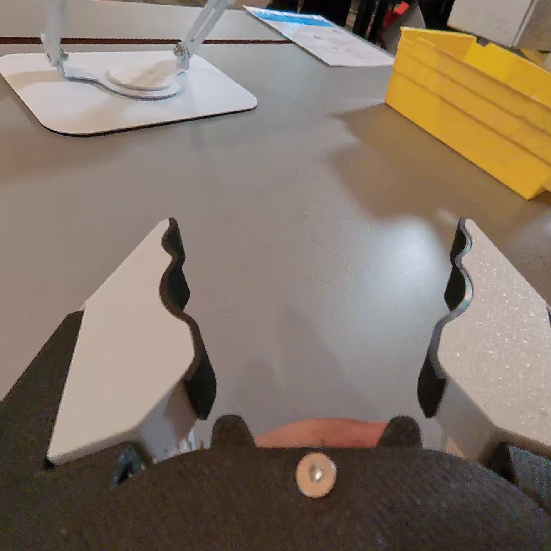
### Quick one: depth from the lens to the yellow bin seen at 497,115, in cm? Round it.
Estimated at 36cm.

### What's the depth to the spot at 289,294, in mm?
Around 236mm.

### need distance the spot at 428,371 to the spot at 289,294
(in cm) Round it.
~16cm

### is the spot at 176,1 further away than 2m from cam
yes

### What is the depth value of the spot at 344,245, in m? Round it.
About 0.28m.

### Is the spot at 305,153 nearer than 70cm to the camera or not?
yes

